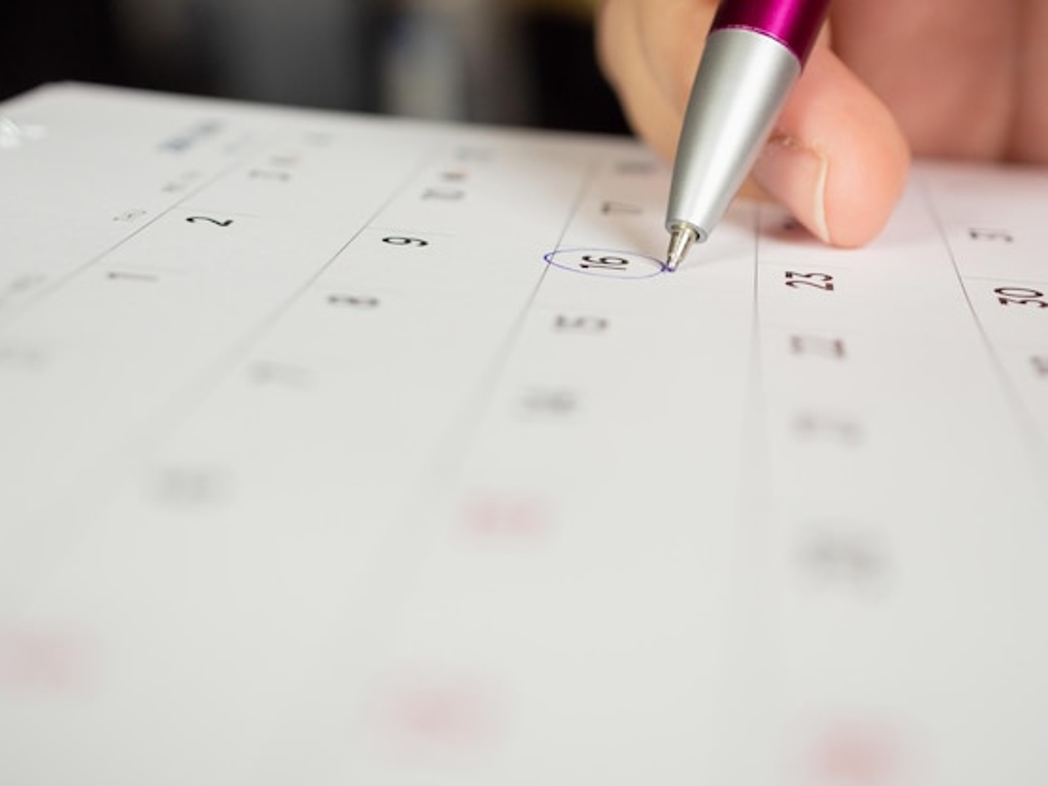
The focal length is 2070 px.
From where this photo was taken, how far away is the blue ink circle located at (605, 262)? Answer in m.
Approximately 0.232 m.
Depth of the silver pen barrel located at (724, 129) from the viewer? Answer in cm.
About 22.8 cm.
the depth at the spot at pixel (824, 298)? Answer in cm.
It's roughly 22.5 cm from the lens.
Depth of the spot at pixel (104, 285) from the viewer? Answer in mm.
That's 218 mm.
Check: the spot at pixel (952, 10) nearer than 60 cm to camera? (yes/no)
yes
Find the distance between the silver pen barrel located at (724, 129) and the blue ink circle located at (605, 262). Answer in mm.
20 mm or so.
